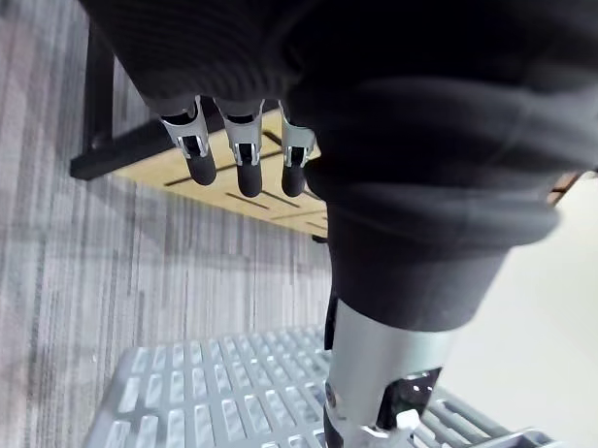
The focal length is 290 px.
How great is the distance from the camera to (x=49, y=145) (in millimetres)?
615

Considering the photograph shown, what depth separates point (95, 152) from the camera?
0.63 metres

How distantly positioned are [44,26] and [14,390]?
71.5 centimetres

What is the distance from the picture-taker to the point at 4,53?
56.4cm

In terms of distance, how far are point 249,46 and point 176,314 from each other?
863 millimetres

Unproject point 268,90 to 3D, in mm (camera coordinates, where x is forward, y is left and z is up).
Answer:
(77, 8, 34)

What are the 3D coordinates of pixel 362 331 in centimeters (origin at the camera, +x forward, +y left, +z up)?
(6.9, -1.5, -2.6)

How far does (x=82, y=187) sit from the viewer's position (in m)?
0.65

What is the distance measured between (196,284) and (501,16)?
92.1 cm

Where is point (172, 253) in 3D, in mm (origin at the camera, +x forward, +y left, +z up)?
(818, 350, -84)

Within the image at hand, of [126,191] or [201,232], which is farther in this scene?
[201,232]

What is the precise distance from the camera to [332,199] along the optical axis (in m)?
0.06

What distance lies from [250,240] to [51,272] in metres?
0.58

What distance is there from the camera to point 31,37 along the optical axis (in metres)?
0.60

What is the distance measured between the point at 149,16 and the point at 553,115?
0.254 ft

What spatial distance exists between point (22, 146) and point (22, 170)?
0.150 ft

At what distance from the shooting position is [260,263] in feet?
3.68

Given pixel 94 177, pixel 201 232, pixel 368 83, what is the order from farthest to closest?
pixel 201 232 → pixel 94 177 → pixel 368 83

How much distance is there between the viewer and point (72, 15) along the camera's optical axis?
67.1 centimetres

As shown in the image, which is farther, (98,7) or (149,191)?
(149,191)

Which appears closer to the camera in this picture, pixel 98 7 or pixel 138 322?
pixel 98 7

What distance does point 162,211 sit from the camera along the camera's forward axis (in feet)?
2.64

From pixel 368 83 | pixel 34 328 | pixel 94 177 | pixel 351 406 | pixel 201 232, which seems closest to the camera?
pixel 368 83
